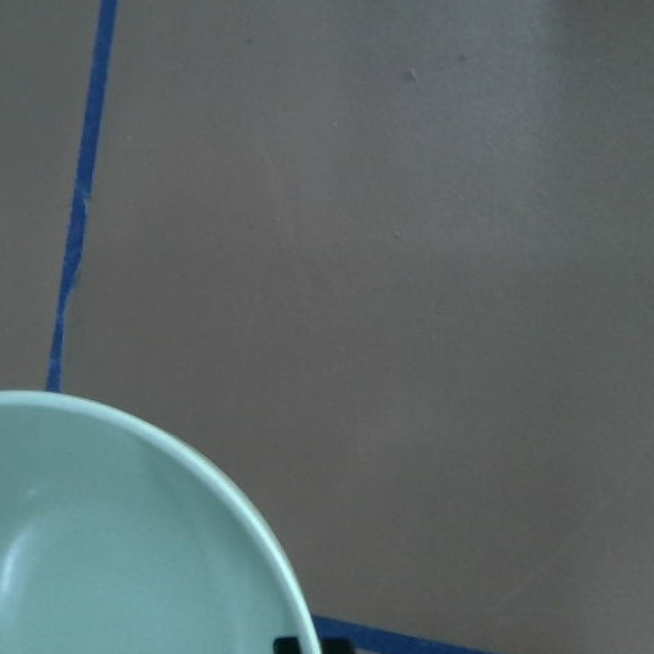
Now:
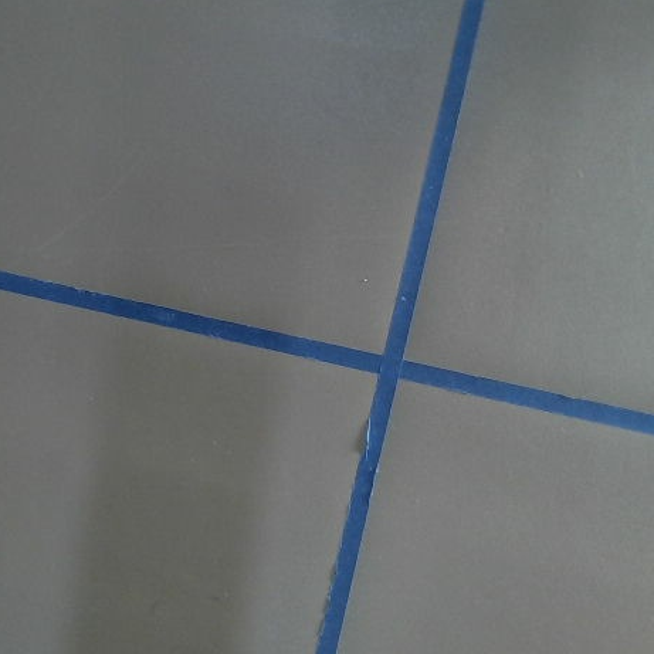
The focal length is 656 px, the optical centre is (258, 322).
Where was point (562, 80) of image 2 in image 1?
out of view
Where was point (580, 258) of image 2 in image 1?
out of view
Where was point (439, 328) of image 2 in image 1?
out of view
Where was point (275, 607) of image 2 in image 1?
out of view
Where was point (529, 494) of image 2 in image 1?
out of view
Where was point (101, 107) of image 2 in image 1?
[552, 401]
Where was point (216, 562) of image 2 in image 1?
out of view
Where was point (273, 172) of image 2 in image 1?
out of view
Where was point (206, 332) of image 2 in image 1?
out of view
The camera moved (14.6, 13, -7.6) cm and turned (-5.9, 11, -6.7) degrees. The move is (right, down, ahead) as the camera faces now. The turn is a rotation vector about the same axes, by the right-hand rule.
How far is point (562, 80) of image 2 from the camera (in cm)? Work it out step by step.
Same point in image 1: out of view, so can't triangulate
Depth ≈ 33.6 cm
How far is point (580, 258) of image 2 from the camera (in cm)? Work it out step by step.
Same point in image 1: out of view, so can't triangulate
Depth ≈ 33.4 cm
